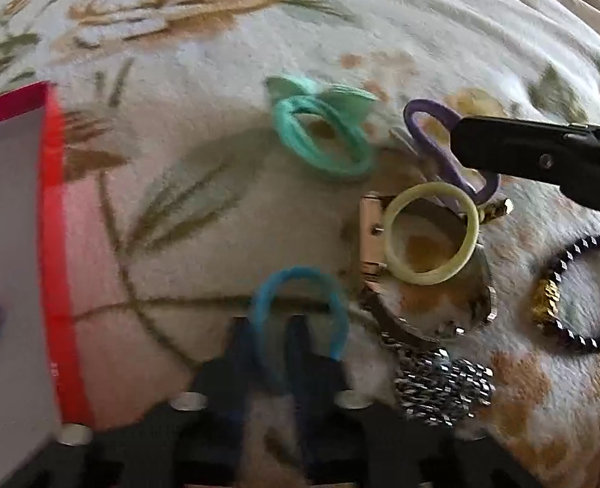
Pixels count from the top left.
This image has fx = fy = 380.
- Locate the blanket and estimate the distance from the camera (millimeters). (Use "unknown" if it's out of view.)
- <200, 158>, 151 mm
- how far away is the red box from the camera in this shot
Use millimeters. (Use "unknown" if it's out of view.)
- 125 mm
- Find the shiny metal watch and give the pixel. (Use "unknown" if it's out of view.)
- <431, 304>
